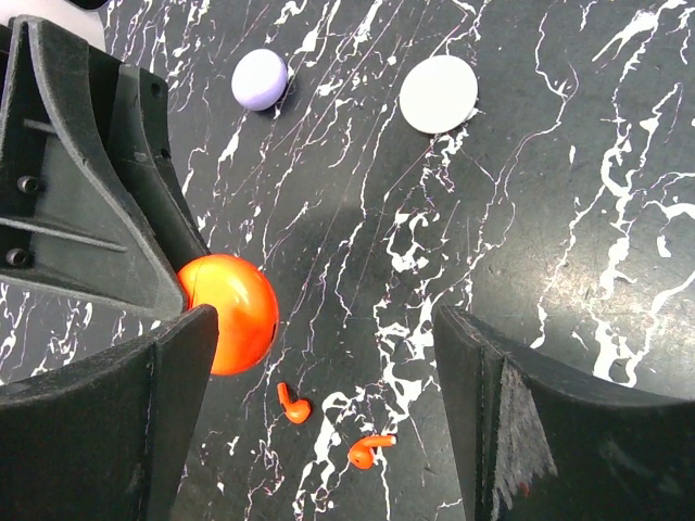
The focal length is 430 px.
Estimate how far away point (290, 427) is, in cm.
30.8
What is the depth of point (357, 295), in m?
0.296
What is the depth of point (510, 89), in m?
0.265
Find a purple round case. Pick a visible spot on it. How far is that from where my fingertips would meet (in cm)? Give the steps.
Where the fingertips would meet: pixel (325, 312), depth ≈ 14.9 cm
Purple round case: pixel (261, 78), depth ≈ 33.5 cm
Forward = object depth - fingertip depth = 33.5 - 14.9 = 18.6 cm
Right of the fingertips ≈ -6.1 cm
Down from the fingertips ≈ -16.3 cm
Straight-line distance = √(forward² + right² + down²) = √(18.6² + (-6.1)² + (-16.3)²) = 25.5 cm
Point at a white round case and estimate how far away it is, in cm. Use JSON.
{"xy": [438, 96], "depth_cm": 26.7}
